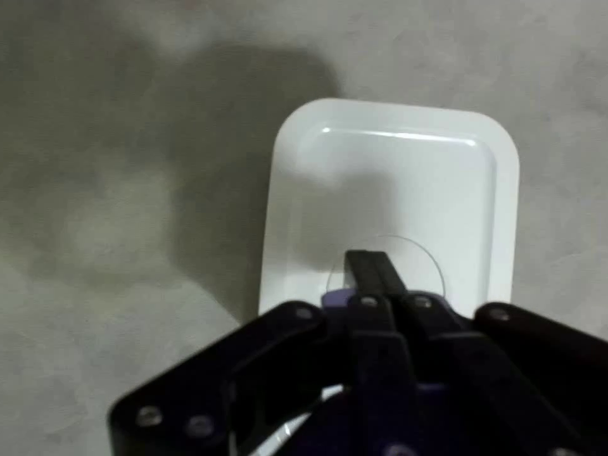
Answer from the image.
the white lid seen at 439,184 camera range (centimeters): 19.7
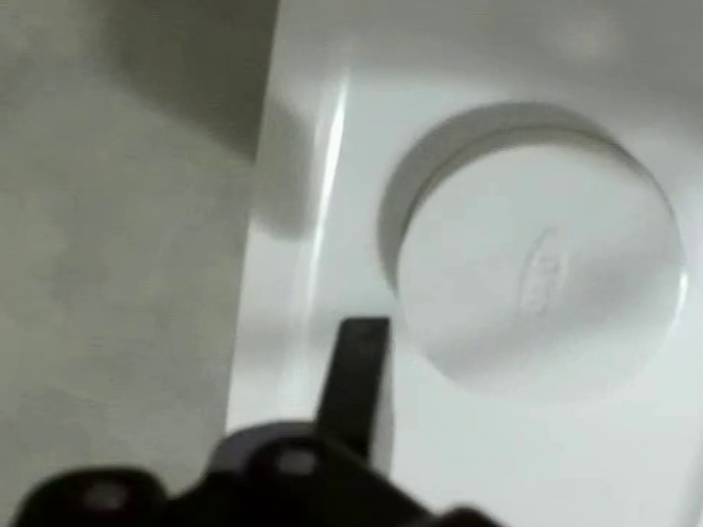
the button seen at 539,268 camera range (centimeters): 18.7
